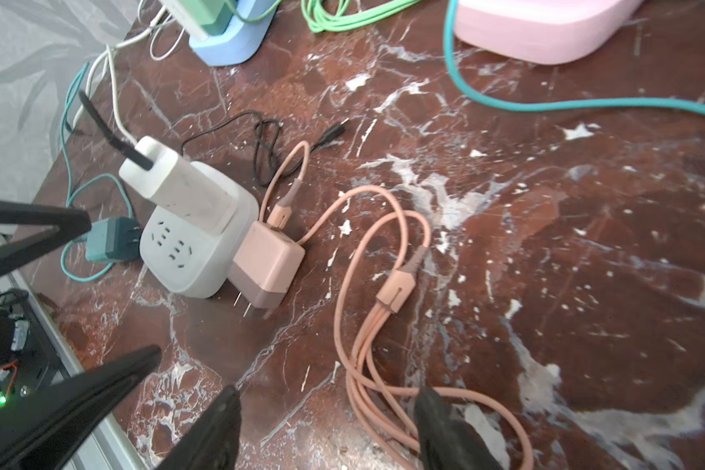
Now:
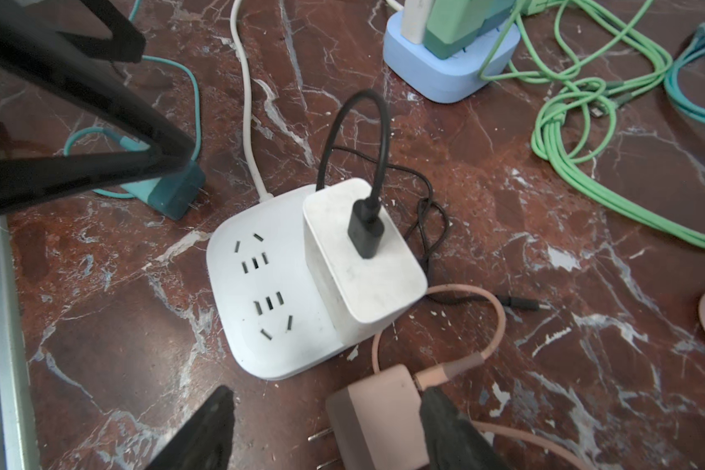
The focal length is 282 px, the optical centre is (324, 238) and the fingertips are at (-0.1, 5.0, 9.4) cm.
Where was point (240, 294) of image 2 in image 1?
[162, 258]
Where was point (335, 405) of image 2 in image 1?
[232, 273]
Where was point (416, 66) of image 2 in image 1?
[217, 51]
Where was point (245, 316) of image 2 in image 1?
[168, 266]
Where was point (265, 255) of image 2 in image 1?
[167, 228]
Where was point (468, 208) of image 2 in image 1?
[289, 105]
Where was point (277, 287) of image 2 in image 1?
[178, 238]
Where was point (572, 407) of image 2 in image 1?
[392, 164]
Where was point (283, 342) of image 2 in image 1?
[191, 262]
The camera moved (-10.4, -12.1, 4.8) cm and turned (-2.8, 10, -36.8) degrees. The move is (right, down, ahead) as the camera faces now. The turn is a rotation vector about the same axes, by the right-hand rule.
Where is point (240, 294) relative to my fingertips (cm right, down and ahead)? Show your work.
Match in image 1: (162, 258)
Lens distortion: small
Without the rotation = (162, 258) rotated by (2.8, -10, 36.8) degrees = (119, 116)
Disparity in y = 116 - 294 = -178 px
Pixels from centre = 116 - 238 = -122 px
Depth = (focal length * move down - pixels from centre * move ahead) / disparity = (282 * (-12.1) - (-122) * 4.8) / (-178) = (-3412.2 - (-585.6)) / (-178) = -2826.6 / (-178) = 15.9 cm
Right of the camera = (x - centre x) * depth / focal length = (240 - 324) * 15.9 / 282 = -4.7 cm
Down from the camera = (y - centre y) * depth / focal length = (294 - 238) * 15.9 / 282 = 3.2 cm
From the fingertips = (right, down, depth) - fingertips = (-4.7, 3.2, 15.9) - (-0.1, 5.0, 9.4) = (-4.6, -1.8, 6.5) cm
Between the fingers? no
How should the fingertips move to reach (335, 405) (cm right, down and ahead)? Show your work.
Match in image 1: (232, 273)
Lens distortion: small
Without the rotation = (232, 273) rotated by (2.8, -10, 36.8) degrees = (178, 179)
Disparity in y = 179 - 405 = -226 px
Pixels from centre = 179 - 238 = -59 px
Depth = (focal length * move down - pixels from centre * move ahead) / disparity = (282 * (-12.1) - (-59) * 4.8) / (-226) = (-3412.2 - (-283.2)) / (-226) = -3129 / (-226) = 13.8 cm
Right of the camera: about 0.6 cm
Down from the camera: about 7.6 cm
From the fingertips = (right, down, depth) - fingertips = (0.6, 7.6, 13.8) - (-0.1, 5.0, 9.4) = (0.7, 2.6, 4.4) cm
Between the fingers? no
